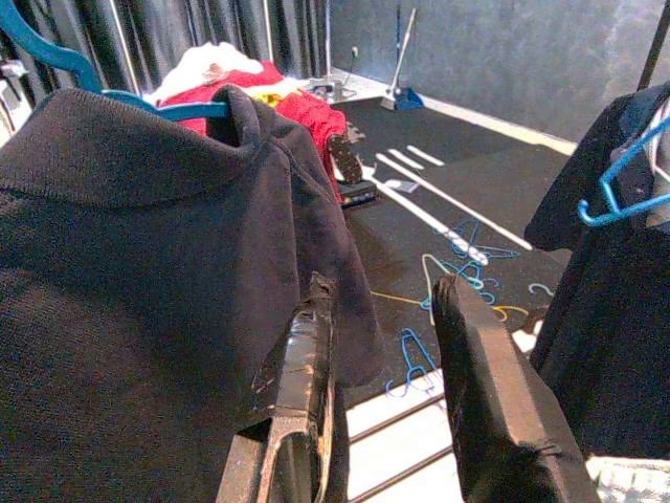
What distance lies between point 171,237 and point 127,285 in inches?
1.21

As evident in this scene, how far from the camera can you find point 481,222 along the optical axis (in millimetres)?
1585

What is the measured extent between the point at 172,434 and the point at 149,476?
2.1 cm

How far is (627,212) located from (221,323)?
1.697ft

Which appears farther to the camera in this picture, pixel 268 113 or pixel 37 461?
pixel 268 113

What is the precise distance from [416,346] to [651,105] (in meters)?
0.733

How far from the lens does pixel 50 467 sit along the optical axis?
0.157 m

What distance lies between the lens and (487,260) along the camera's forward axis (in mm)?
1390

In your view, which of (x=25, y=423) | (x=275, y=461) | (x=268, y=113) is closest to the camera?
(x=275, y=461)

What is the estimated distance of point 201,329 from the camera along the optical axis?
231 mm

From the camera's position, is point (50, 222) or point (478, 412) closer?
point (478, 412)

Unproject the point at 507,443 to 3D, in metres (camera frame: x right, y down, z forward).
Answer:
(0.025, 0.028, 0.061)

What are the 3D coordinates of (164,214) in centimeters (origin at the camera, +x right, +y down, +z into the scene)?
(-8.0, -1.8, 19.5)

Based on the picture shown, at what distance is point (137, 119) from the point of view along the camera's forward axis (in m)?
0.171

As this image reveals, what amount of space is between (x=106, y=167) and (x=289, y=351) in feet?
0.436

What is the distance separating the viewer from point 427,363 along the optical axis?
3.460 feet

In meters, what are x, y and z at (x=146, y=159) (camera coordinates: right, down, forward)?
(-0.081, -0.039, 0.178)

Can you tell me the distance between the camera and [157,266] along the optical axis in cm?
19.6

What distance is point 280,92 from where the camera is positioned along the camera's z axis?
1.352 meters

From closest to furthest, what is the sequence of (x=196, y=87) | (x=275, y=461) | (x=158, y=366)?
(x=275, y=461)
(x=158, y=366)
(x=196, y=87)

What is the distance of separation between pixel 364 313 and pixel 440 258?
3.452 ft

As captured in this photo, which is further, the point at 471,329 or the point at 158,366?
the point at 158,366

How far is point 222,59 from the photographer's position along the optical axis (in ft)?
4.984
